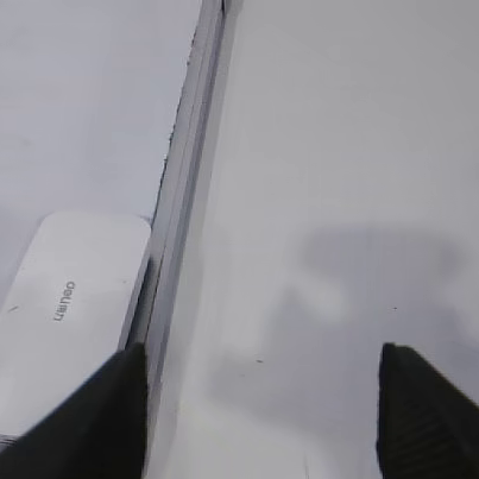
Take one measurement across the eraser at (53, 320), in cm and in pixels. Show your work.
Real size ≈ 6.2 cm
Edge pixels: (4, 302), (116, 345)
Size in the image = √((116 − 4)² + (345 − 302)²) = 120 px
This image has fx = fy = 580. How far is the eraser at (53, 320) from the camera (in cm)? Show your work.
Distance from the camera = focal length × real size ÷ size in the image = 580 × 6.2 ÷ 120 = 30.0 cm
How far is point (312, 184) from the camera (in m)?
0.410
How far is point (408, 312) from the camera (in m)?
0.355
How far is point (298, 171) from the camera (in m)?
0.415
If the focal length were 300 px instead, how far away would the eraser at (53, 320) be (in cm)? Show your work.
Distance from the camera = focal length × real size ÷ size in the image = 300 × 6.2 ÷ 120 = 15.5 cm
